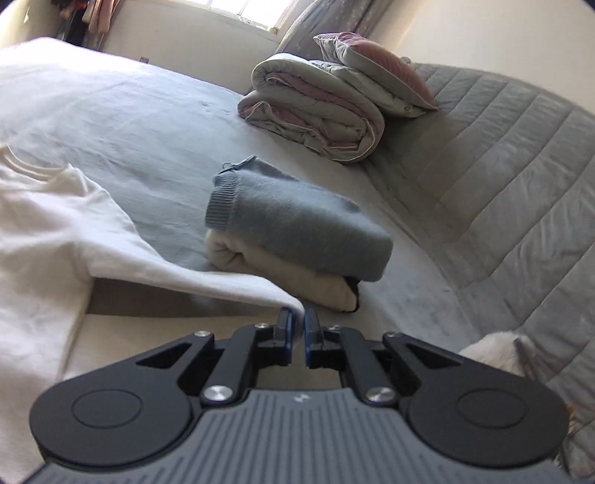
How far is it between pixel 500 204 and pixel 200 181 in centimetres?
65.5

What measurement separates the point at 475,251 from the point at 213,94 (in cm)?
107.4

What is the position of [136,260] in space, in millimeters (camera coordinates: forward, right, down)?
(157, -106, 9)

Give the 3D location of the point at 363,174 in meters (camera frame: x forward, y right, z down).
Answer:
(0.935, 0.227, -0.258)

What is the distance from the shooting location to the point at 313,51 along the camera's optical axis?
6.143ft

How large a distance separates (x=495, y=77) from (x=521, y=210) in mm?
581

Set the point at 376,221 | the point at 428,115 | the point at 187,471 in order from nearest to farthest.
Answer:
the point at 187,471, the point at 376,221, the point at 428,115

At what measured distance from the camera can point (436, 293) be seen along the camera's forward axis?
18.92 inches

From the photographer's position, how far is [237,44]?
1.808 meters

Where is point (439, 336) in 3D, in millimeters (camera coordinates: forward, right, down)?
(390, 226, 145)

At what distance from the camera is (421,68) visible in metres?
1.025

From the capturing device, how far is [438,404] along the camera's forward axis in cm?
5.0

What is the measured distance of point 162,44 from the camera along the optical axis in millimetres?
1650

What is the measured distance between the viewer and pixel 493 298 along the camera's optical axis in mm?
462

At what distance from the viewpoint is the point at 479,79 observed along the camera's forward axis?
2.356 feet

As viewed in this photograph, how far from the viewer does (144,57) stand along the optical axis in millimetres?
1677

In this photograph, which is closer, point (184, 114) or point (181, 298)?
point (181, 298)

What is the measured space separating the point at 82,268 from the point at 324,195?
0.908 feet

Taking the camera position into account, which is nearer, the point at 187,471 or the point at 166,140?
the point at 187,471

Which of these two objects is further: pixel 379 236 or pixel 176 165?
pixel 176 165

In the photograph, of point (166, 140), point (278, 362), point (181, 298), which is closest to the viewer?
point (278, 362)

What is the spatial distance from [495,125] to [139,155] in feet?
3.008

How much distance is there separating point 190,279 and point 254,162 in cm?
20.8
